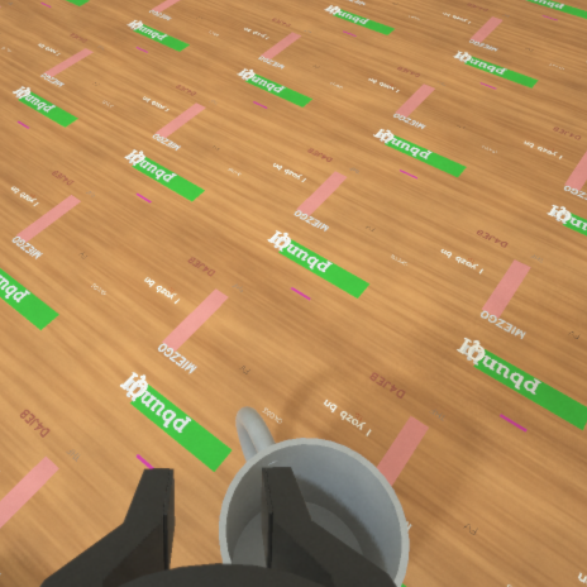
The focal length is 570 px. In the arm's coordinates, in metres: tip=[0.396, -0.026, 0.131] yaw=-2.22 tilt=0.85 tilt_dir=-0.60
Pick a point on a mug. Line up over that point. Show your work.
Mug: pixel (327, 492)
Going straight down, the gripper lands at: (227, 557)
Error right in the picture ≈ 0.052 m
Error up in the picture ≈ 0.043 m
Picture right, in the arm's axes = (cos(yaw), sin(yaw)) = (cos(-2.22), sin(-2.22)) = (-0.605, -0.797)
Picture up, in the arm's axes = (-sin(yaw), cos(yaw)) = (0.797, -0.605)
Move = error right * picture right + error up * picture up = 0.052 * (-0.605, -0.797) + 0.043 * (0.797, -0.605) = (0.003, -0.067) m
New position = tip + move = (0.396, -0.026) + (0.003, -0.067) = (0.399, -0.093) m
Distance to move = sqrt(0.003^2 + (-0.067)^2) = 0.067 m
Lined up before the move (within 0.02 m)? 0.067 >= 0.02, so no
